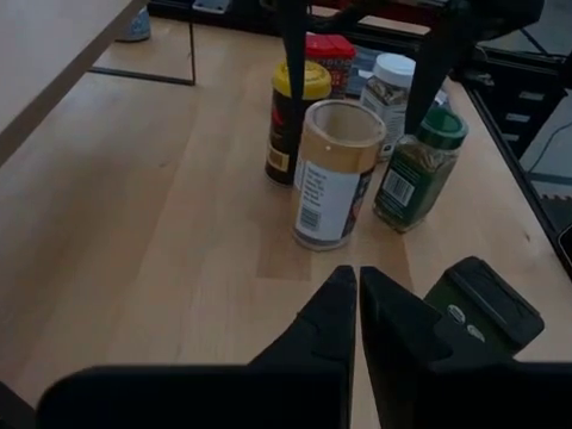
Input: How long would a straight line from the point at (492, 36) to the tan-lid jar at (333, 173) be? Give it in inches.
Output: Approx. 5.1 inches.
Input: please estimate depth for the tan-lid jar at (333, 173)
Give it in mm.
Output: Approx. 265 millimetres.
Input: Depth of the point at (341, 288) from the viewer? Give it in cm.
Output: Approx. 8.7 centimetres.
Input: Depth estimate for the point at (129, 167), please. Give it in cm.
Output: Approx. 37.5 centimetres.
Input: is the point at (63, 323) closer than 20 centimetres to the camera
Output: No.
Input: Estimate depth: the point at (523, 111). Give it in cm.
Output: Approx. 67.7 centimetres.
